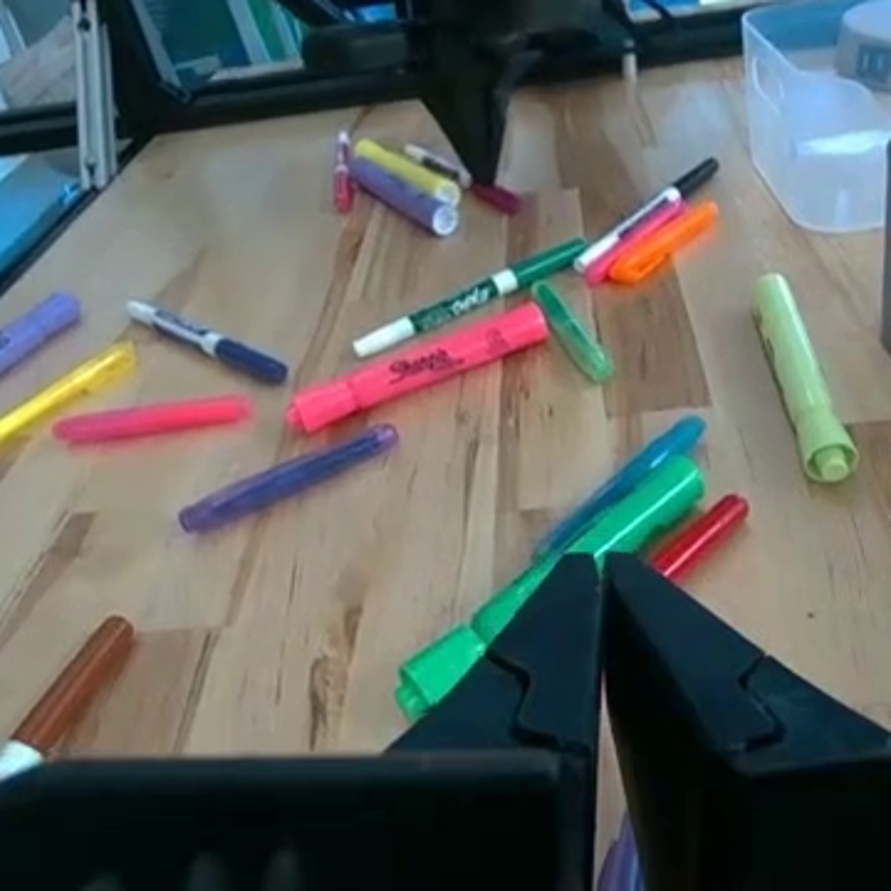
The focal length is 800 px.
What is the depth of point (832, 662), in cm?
23.3
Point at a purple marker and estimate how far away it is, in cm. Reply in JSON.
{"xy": [288, 478], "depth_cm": 31.5}
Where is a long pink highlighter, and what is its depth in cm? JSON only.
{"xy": [419, 370], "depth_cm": 35.0}
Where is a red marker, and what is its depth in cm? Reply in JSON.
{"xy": [694, 538], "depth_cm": 26.3}
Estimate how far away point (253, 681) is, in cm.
25.3
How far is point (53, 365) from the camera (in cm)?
41.8
